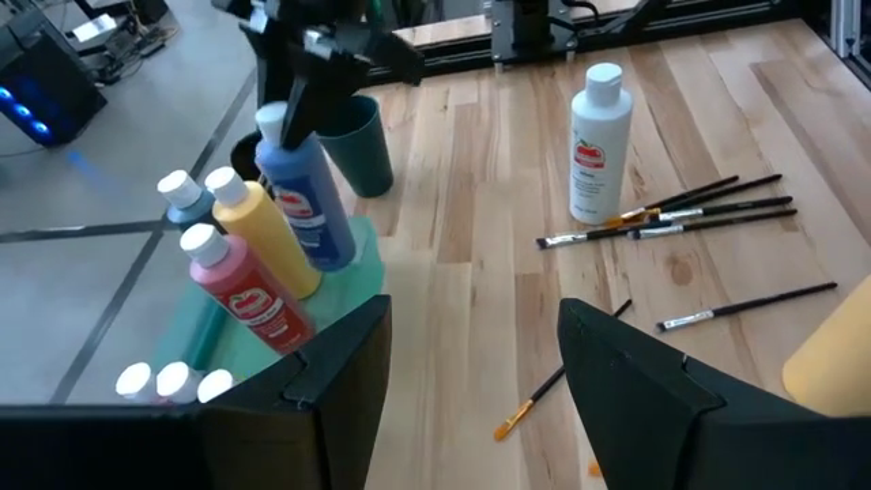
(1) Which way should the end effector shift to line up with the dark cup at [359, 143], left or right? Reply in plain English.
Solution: Hmm, left.
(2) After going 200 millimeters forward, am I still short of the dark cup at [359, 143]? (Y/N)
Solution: Y
